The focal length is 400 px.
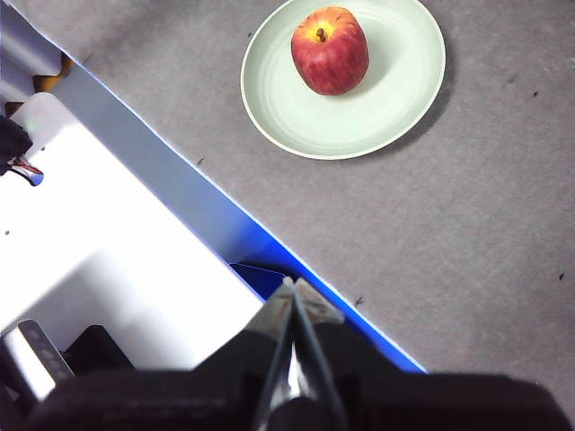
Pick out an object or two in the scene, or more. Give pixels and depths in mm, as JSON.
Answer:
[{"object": "apple", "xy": [330, 50], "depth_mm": 358}, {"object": "plate", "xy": [395, 100], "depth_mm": 397}]

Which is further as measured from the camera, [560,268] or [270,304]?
[560,268]

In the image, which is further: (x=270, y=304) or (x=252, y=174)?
(x=252, y=174)

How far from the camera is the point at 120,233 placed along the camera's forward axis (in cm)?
42.7

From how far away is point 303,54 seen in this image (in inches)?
14.49

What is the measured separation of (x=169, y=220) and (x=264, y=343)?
1.155 feet

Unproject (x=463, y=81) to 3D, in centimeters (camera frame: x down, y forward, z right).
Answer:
(-12.9, 39.3, 16.3)

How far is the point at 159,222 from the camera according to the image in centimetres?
42.1

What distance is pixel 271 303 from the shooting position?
112 mm

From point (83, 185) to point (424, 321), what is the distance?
384 mm

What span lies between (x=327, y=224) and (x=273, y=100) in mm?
151

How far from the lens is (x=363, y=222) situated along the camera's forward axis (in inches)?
14.85

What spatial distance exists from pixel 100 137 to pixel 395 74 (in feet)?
1.129

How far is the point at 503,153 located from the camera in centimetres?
36.5

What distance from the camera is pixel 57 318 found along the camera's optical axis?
1.369 feet

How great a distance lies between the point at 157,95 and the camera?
18.49 inches

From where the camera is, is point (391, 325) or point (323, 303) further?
point (391, 325)

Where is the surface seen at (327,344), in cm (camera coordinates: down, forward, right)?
(2.9, 9.0, 0.7)
